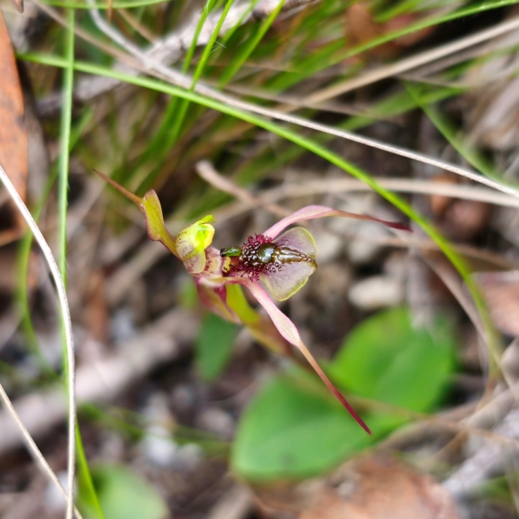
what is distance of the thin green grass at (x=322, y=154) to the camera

Roughly 8.0 cm from the viewpoint.

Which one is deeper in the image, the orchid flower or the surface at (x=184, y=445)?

The surface at (x=184, y=445) is the farther one.

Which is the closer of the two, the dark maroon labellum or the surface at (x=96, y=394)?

The dark maroon labellum, by the look of it.

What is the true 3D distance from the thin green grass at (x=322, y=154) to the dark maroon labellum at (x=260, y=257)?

1.3 cm

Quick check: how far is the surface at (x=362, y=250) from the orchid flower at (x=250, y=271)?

That's roughly 4.2 cm.

